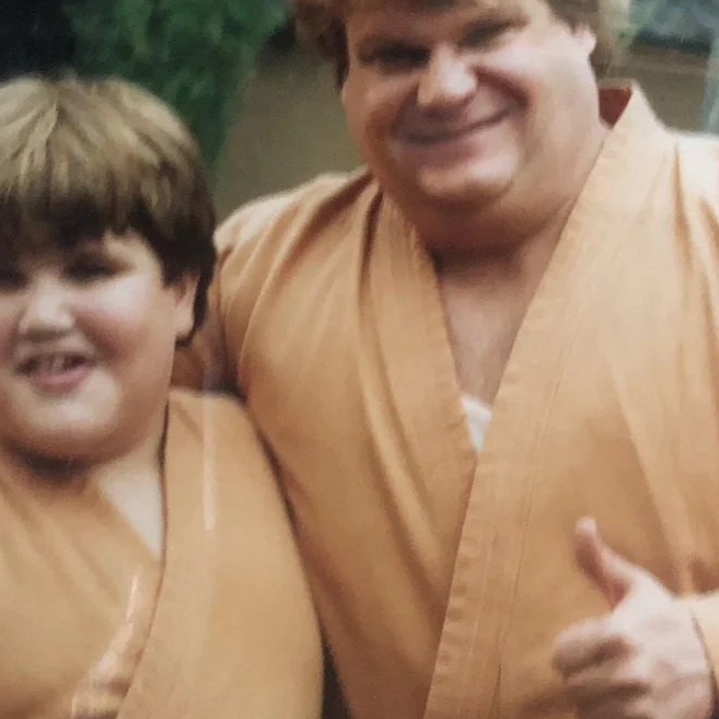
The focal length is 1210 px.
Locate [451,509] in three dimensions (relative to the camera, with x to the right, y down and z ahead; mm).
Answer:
(56, 92, 743)

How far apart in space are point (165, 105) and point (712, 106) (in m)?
0.35

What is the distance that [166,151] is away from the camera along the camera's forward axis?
0.71 m

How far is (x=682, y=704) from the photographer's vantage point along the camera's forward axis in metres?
0.70

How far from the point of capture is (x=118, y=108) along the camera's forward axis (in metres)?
0.70

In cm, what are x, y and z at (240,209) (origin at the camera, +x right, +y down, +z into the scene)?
(-8, -10, 77)

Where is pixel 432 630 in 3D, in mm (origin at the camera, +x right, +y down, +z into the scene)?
(45, 168, 753)

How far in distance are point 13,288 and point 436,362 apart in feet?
0.86

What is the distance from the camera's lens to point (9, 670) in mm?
695

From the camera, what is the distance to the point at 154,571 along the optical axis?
724 millimetres

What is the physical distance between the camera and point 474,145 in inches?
28.2

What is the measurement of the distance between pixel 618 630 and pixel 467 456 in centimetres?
13

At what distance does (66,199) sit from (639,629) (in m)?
0.41

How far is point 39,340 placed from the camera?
2.22ft

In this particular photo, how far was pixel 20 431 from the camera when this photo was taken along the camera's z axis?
0.70 m

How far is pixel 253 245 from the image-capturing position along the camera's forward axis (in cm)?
79

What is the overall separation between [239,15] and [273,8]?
0.08 ft

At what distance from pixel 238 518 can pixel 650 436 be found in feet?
0.84
